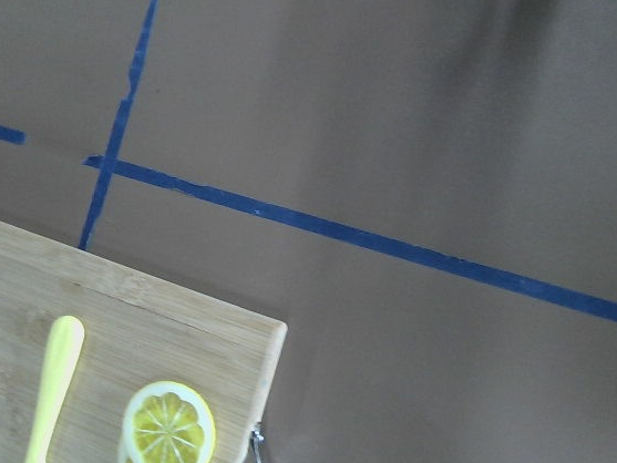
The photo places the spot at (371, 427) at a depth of 30 centimetres.
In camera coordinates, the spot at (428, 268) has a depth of 30 centimetres.
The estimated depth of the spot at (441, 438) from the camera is 29 centimetres.
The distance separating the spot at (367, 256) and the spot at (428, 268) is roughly 4 centimetres.
